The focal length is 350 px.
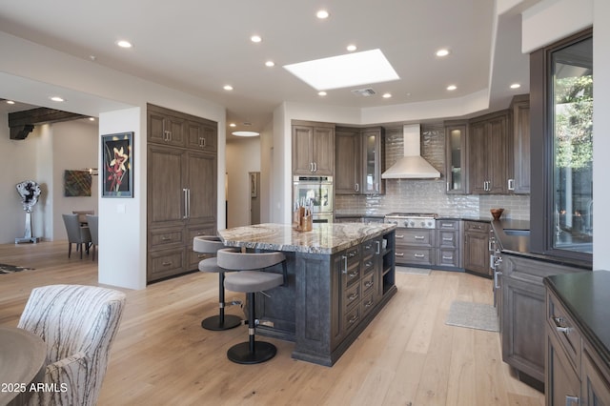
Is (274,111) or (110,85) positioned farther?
(274,111)

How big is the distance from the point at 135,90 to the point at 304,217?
2998 millimetres

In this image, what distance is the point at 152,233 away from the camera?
4934 mm

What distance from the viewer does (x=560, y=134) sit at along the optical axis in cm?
229

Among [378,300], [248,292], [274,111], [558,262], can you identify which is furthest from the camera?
[274,111]

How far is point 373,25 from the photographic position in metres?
3.31

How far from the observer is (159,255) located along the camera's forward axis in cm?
506

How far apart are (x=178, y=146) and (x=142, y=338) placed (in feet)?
10.1

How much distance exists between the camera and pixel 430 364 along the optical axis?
2.64 meters

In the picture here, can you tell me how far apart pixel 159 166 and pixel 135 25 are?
2177 mm

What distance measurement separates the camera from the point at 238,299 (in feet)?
13.7

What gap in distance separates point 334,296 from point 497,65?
288 centimetres

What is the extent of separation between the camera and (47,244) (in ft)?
29.3

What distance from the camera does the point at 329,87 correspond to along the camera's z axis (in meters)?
5.21

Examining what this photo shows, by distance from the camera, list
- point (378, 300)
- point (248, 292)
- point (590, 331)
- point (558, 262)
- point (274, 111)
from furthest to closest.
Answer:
1. point (274, 111)
2. point (378, 300)
3. point (248, 292)
4. point (558, 262)
5. point (590, 331)

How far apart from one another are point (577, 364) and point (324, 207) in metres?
5.08

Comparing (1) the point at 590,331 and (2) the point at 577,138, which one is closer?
(1) the point at 590,331

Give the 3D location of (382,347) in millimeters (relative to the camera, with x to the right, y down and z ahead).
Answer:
(650, 1207, 2930)

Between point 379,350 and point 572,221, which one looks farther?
point 379,350

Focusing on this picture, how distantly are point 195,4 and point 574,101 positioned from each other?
114 inches

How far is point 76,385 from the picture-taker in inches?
47.1

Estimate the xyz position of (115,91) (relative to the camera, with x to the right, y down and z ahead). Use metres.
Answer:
(-2.38, -1.41, 4.40)

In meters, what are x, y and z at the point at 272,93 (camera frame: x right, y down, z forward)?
(-0.51, -1.71, 5.48)
